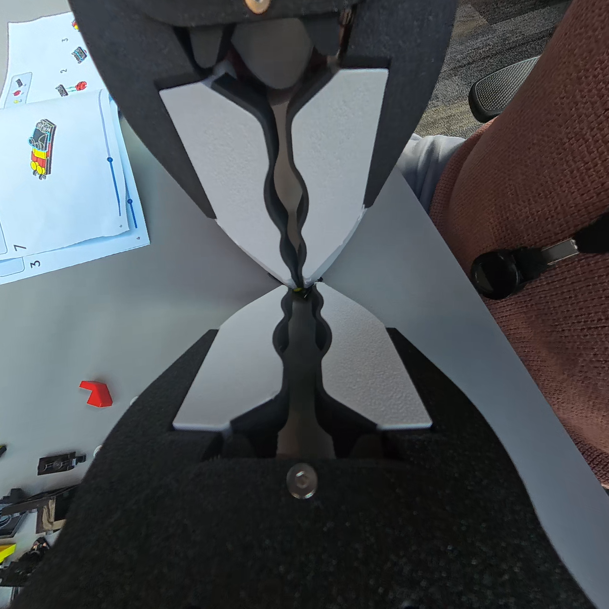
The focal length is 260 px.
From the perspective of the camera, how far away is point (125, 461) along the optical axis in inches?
2.19

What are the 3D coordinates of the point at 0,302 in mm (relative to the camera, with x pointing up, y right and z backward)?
(1, -189, -159)

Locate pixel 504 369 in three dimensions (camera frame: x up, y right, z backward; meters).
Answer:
(-0.034, 0.106, -0.136)

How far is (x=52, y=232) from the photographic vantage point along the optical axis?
16.4cm

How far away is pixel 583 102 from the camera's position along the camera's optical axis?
0.403 feet

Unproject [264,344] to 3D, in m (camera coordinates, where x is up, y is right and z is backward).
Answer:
(-0.014, -0.014, -0.087)

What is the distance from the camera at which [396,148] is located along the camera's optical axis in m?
0.08

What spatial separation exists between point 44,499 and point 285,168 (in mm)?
217

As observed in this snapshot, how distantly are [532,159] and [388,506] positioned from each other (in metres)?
0.20

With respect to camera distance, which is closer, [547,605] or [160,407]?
[547,605]

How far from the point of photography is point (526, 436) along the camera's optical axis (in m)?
0.13

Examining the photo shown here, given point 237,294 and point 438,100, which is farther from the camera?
point 438,100

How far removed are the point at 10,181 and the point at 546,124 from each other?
12.58 inches

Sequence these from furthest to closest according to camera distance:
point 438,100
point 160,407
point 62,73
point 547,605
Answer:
1. point 438,100
2. point 62,73
3. point 160,407
4. point 547,605

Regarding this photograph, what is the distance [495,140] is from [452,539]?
235 millimetres

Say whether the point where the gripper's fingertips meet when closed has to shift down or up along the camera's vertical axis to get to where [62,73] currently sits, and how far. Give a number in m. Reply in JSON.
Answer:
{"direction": "up", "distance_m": 0.183}

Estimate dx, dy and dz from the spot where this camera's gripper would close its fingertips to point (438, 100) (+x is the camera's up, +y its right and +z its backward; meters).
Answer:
(0.897, 0.594, -0.991)

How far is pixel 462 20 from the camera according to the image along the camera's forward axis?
4.150 ft

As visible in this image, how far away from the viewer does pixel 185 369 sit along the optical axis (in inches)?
3.05

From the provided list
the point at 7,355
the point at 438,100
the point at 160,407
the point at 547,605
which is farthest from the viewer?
the point at 438,100

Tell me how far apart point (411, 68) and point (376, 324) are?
76mm

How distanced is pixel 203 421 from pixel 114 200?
170mm

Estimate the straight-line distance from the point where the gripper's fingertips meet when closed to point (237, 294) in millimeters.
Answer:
42

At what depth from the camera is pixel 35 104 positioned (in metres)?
0.17

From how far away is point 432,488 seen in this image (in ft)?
0.16

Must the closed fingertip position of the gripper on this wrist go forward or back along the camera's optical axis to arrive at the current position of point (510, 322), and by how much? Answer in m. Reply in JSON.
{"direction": "forward", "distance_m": 0.031}

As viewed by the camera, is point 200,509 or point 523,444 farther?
point 523,444
